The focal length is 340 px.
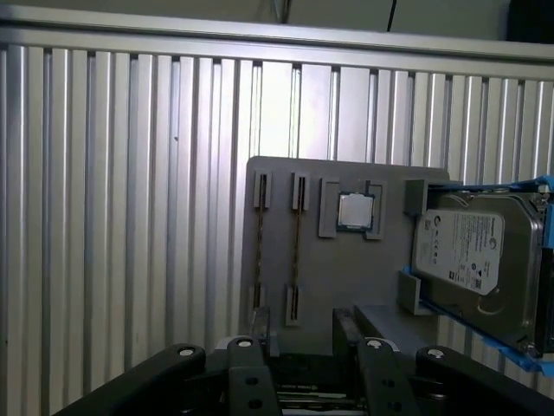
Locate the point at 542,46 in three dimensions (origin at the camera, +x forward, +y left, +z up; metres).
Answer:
(0.353, -0.276, 0.173)

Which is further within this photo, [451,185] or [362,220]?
[362,220]

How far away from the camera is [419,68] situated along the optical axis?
34.7cm

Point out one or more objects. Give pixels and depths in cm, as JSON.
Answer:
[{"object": "nearer-the-rim ram", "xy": [259, 251], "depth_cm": 33.4}, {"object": "processor chip", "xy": [355, 211], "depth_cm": 33.0}, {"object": "grey holder", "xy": [333, 287], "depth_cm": 34.3}]

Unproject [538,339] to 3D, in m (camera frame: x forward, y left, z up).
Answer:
(0.202, -0.156, -0.076)

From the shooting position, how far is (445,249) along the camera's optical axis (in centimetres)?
28.8

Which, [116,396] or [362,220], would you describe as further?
[362,220]

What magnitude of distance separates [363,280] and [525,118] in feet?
0.801

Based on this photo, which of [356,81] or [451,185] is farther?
[356,81]

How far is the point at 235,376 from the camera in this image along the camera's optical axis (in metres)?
0.089

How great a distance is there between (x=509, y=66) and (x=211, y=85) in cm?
30.9

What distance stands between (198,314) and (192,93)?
21.9 cm

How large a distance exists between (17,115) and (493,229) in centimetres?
42.0

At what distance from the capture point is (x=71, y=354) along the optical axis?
0.336 meters

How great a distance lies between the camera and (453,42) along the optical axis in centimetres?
34.6

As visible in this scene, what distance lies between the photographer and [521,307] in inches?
8.24

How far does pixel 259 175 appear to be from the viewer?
1.053 feet

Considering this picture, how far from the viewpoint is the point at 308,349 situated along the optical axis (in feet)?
1.132
